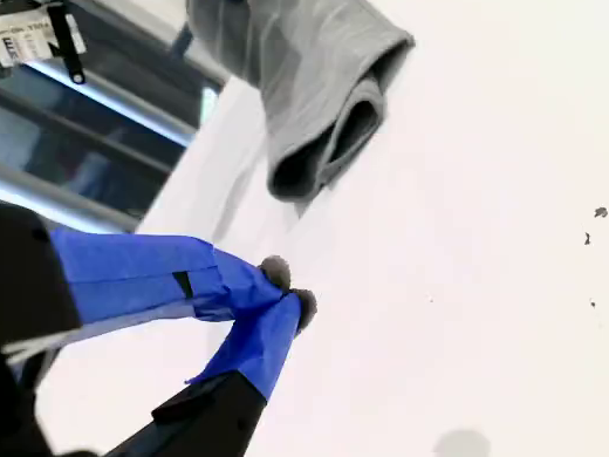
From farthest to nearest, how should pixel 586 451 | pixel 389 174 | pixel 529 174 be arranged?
pixel 389 174, pixel 529 174, pixel 586 451

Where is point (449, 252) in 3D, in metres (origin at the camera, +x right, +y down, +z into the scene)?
(0.056, 0.009, 0.202)

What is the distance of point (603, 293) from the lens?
14.5cm

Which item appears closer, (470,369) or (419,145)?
(470,369)

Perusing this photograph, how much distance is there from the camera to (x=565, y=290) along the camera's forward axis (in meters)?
0.15

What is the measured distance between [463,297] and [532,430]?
5.4cm

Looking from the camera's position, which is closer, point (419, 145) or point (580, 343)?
point (580, 343)

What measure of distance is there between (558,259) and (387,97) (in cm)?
16.7

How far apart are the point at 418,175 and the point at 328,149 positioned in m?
0.09

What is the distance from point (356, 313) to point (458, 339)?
0.206 feet

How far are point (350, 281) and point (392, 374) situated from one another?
0.194 ft

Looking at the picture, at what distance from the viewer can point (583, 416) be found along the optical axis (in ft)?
0.44

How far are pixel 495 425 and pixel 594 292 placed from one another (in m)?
0.05

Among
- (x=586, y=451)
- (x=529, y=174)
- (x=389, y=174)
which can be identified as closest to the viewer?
(x=586, y=451)

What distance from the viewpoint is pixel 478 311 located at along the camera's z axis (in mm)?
179

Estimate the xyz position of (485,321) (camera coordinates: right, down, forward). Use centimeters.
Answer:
(6.1, 3.1, 17.5)

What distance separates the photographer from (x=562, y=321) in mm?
151

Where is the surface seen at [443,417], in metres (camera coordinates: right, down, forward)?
(0.046, 0.063, 0.173)

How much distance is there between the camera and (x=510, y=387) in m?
0.16

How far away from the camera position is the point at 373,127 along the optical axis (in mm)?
298

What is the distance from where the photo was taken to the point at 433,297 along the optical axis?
7.86 inches

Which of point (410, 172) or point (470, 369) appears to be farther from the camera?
point (410, 172)

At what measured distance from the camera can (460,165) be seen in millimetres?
220
